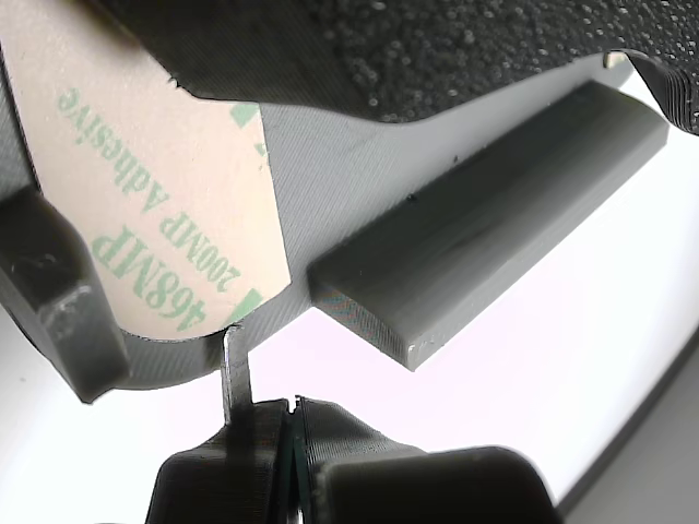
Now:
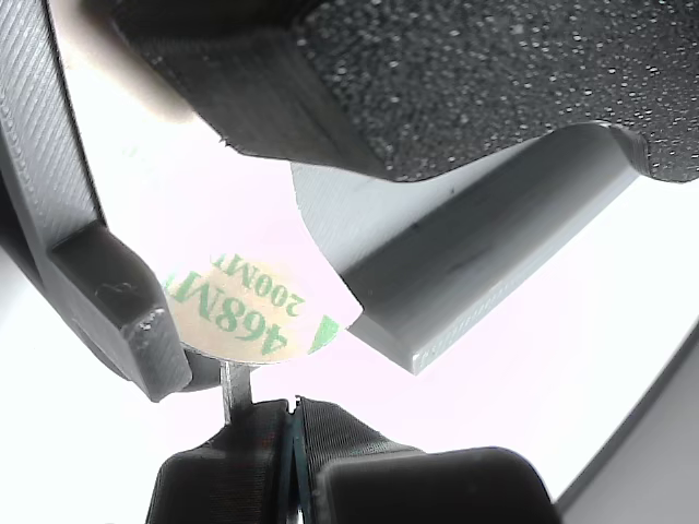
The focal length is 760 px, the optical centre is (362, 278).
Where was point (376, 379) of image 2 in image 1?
[372, 373]
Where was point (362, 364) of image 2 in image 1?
[357, 356]
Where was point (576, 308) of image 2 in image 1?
[583, 297]
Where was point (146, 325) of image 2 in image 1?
[70, 307]
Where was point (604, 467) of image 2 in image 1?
[610, 462]
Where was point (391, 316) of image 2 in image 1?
[383, 300]
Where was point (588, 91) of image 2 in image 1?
[623, 8]
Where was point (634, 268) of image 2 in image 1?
[641, 255]
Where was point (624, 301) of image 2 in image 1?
[631, 291]
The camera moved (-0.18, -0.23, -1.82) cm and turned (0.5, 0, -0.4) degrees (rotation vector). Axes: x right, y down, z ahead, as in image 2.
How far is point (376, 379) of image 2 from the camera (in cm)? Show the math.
Match in image 1: (372, 373)
Lens distortion: small
Without the rotation = (372, 373) rotated by (-0.5, 0, 0.4) degrees = (371, 380)
Disparity in x = 371 - 376 = -5 px, too small to triangulate
Depth by eye ≈ 26.6 cm
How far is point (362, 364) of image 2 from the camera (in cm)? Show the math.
Match in image 1: (357, 356)
Lens distortion: small
Without the rotation = (357, 356) rotated by (-0.5, 0, 0.4) degrees = (356, 363)
Disparity in x = 356 - 362 = -6 px, too small to triangulate
Depth by eye ≈ 25.4 cm
